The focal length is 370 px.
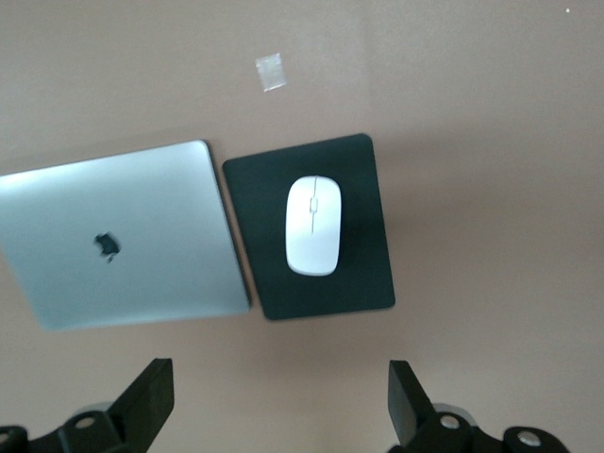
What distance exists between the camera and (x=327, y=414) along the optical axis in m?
0.510

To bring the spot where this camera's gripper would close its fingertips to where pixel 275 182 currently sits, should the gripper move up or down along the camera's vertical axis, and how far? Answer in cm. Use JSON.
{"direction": "up", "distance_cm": 11.4}

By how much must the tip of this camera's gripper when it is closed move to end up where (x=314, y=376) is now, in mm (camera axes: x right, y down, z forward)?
(23, 132, 324)

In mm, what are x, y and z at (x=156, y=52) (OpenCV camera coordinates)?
(-148, -177, 360)

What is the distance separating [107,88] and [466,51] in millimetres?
357

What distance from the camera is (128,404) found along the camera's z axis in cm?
11.6

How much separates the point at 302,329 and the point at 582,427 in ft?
1.252

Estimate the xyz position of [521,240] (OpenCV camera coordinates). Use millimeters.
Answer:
(230, 10, 386)

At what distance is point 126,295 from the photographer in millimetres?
463

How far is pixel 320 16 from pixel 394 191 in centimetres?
18.1

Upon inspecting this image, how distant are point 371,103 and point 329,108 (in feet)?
0.133

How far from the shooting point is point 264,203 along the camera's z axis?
1.327ft

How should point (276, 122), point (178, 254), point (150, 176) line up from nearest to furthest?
point (276, 122) < point (150, 176) < point (178, 254)

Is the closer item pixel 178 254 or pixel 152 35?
pixel 152 35

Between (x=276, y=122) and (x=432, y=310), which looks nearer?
(x=276, y=122)

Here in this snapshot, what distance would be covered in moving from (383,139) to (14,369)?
63.0 centimetres

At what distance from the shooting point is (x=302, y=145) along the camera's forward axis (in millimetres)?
376

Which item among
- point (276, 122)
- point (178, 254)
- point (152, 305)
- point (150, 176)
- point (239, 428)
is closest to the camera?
point (276, 122)

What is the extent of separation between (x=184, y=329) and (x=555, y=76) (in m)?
0.496

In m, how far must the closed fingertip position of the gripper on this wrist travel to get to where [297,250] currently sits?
0.238

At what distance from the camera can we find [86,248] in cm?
44.3

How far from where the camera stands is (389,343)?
1.490ft

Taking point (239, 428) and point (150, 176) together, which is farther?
point (239, 428)

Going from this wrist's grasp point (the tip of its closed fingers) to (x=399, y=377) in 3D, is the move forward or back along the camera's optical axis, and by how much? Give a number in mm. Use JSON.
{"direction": "back", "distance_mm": 33}

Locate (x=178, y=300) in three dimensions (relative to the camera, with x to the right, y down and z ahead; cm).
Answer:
(-15.7, 8.7, 45.5)

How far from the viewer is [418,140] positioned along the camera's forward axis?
0.362 metres

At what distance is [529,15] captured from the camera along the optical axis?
31.2 centimetres
